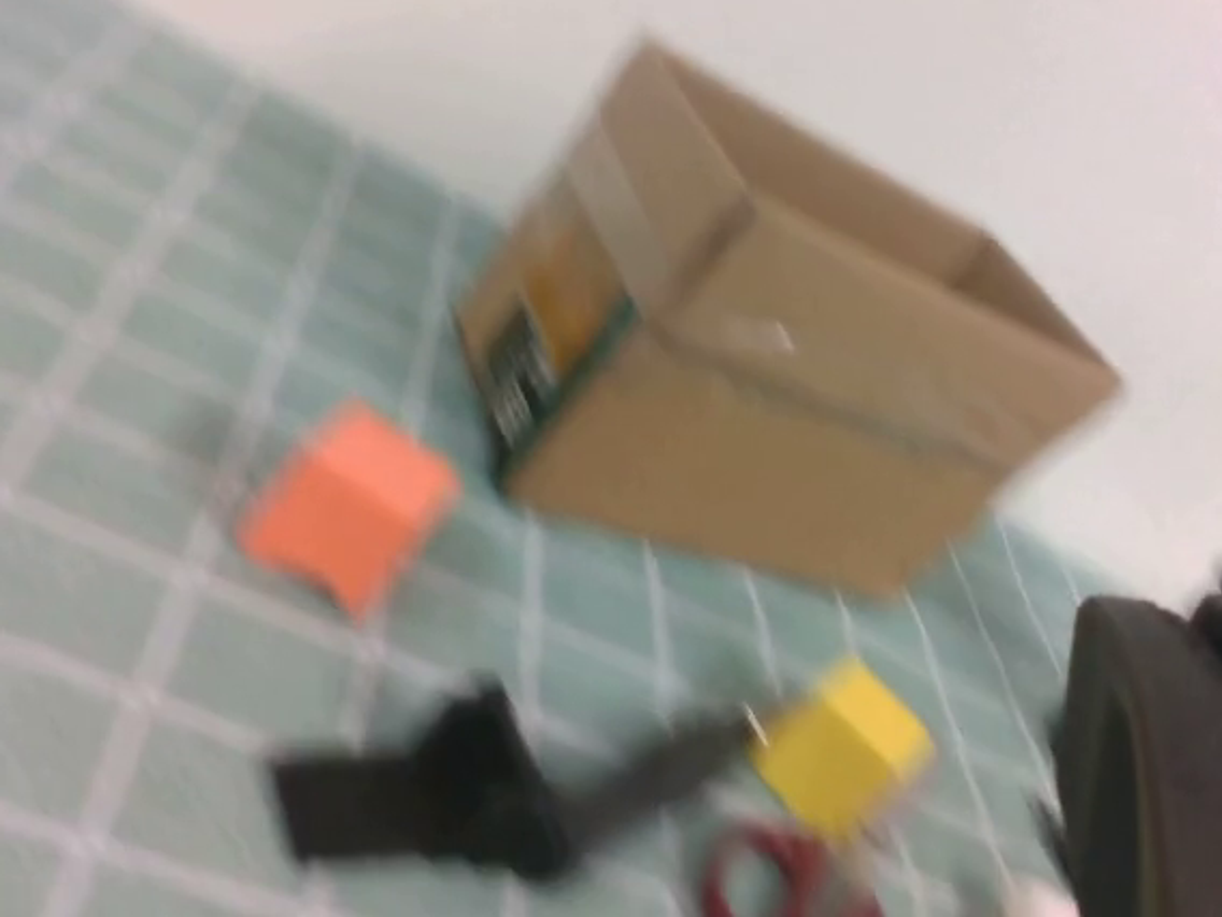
<question>Does the yellow block at column 844, row 748 have a width larger than 2 cm? Yes or no?</question>
<answer>yes</answer>
